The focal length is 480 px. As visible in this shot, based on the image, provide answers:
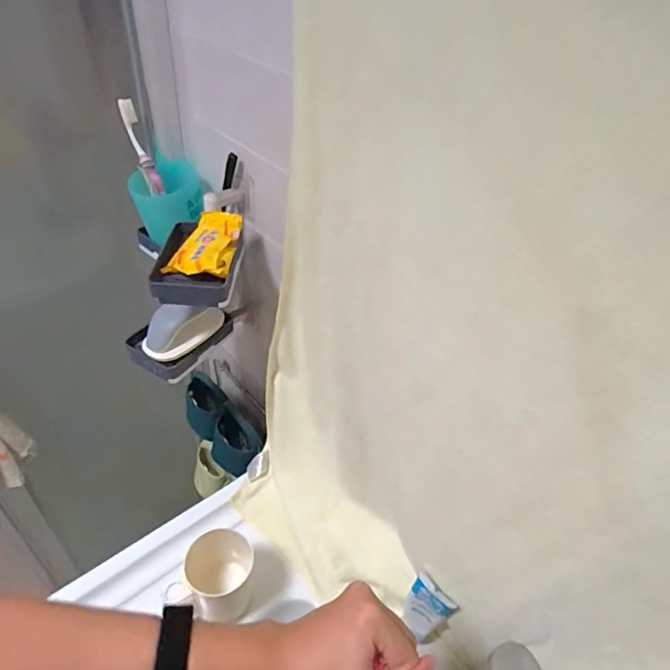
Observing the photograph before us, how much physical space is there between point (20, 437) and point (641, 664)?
33.32 inches

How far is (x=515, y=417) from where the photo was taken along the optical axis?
328 millimetres

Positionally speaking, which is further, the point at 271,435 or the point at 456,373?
the point at 271,435

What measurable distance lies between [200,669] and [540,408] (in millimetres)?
278

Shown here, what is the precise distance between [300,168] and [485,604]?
1.474ft

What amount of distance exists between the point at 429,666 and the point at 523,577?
11.4 cm

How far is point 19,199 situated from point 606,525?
3.136 feet

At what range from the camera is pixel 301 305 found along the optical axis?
0.57m

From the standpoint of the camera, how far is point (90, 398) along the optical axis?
116.2cm

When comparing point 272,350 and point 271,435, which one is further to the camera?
point 271,435

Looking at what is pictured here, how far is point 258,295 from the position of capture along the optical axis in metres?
0.74

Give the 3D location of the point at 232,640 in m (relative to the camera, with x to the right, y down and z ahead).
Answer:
(-0.071, 0.211, 0.332)

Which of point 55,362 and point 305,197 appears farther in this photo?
point 55,362

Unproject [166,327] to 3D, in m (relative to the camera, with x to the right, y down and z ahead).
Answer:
(-0.207, -0.009, 0.591)

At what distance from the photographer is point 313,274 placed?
1.707 feet

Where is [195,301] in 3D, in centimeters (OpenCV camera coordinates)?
(-15.2, -3.6, 52.6)

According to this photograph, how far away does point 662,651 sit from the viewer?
0.32 metres

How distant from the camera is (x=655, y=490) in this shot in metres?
0.27

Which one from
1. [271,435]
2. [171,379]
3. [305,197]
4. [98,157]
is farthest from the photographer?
[98,157]

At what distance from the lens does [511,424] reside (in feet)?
1.09

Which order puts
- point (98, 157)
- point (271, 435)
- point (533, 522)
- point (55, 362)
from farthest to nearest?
point (55, 362)
point (98, 157)
point (271, 435)
point (533, 522)

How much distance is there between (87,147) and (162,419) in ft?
2.40

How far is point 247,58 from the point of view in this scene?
577 millimetres
